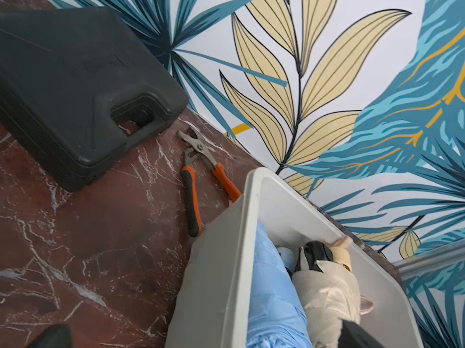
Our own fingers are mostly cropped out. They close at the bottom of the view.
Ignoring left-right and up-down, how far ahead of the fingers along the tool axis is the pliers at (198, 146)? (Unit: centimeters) 38.8
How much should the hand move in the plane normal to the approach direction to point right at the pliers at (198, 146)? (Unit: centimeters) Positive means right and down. (-0.5, 8.4)
